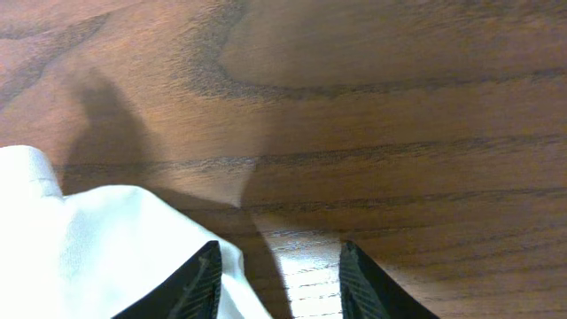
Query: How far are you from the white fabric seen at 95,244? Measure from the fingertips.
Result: 8.0 centimetres.
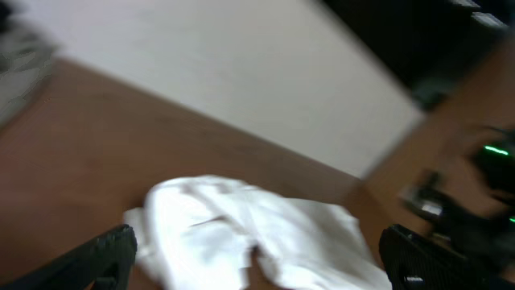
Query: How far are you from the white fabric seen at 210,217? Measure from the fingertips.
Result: 25.5 centimetres.
